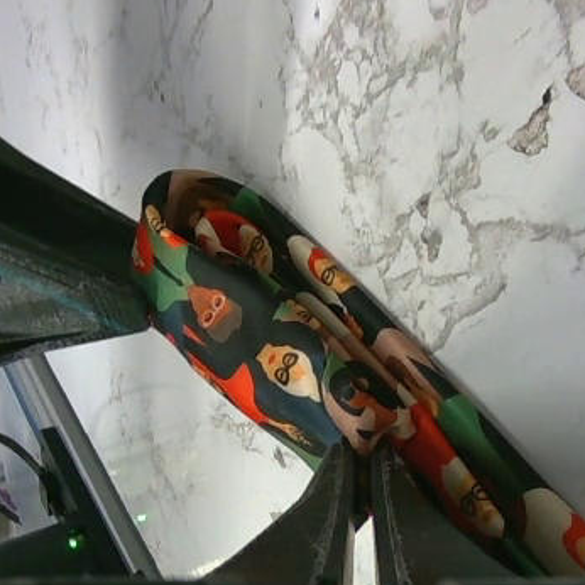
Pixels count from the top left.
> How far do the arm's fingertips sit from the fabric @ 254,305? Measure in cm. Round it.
4
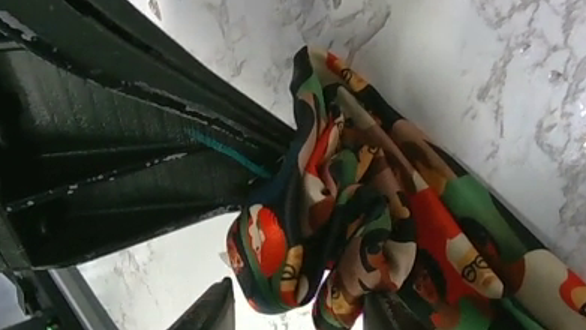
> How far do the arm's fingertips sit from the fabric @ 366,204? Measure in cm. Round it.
3
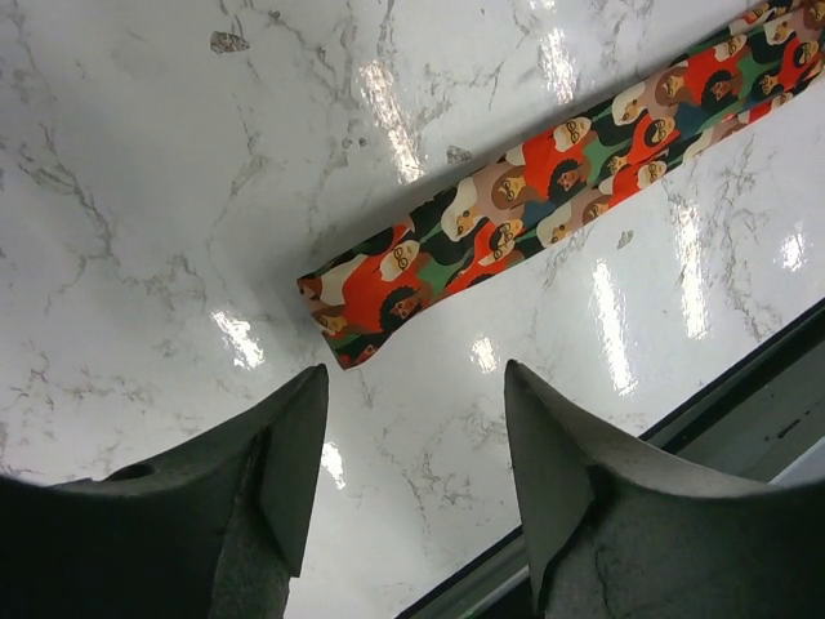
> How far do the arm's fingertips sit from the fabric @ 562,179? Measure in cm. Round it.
10
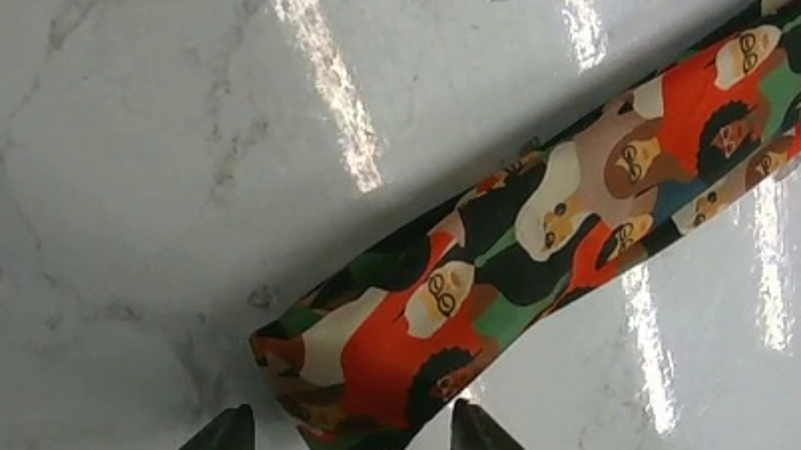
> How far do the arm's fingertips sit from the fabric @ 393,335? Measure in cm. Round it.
2
